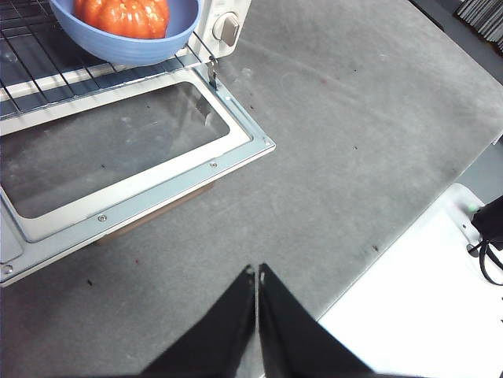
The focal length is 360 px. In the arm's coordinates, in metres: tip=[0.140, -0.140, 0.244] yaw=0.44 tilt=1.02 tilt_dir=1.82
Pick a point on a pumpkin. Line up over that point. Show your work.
Pumpkin: at (122, 16)
Spot straight below the gripper: below the picture
Gap right in the picture ≈ -0.103 m
Gap up in the picture ≈ 0.285 m
Picture right, in the arm's axes = (cos(yaw), sin(yaw)) = (cos(0.44), sin(0.44)) = (0.905, 0.426)
Picture up, in the arm's axes = (-sin(yaw), cos(yaw)) = (-0.426, 0.905)
Move = gap right × picture right + gap up × picture up = -0.103 × (0.905, 0.426) + 0.285 × (-0.426, 0.905) = (-0.215, 0.214) m
New position = tip + move = (0.140, -0.140) + (-0.215, 0.214) = (-0.075, 0.074) m
Distance to move = √((-0.215)² + 0.214²) = 0.303 m
Lined up already (within 0.02 m)? 0.303 ≥ 0.02, so no
